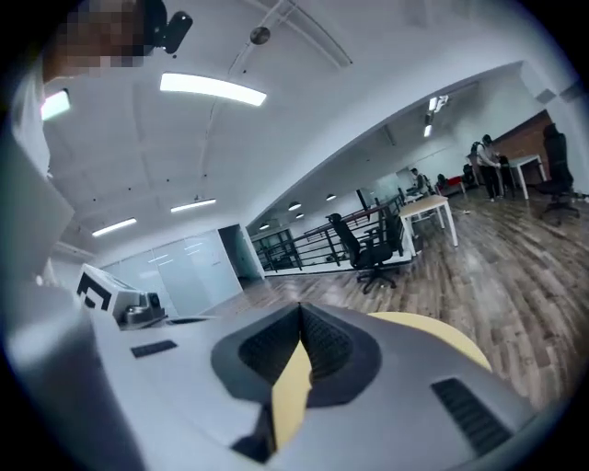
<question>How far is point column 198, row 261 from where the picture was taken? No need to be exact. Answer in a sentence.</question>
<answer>The camera is 362 cm from point column 198, row 261.</answer>
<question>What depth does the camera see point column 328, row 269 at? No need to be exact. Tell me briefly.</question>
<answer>Close to 307 cm.</answer>
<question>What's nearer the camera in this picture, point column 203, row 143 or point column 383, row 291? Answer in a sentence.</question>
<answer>Point column 383, row 291 is the nearer one.</answer>
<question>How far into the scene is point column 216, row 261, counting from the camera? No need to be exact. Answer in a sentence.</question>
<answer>I'd say 403 cm.</answer>
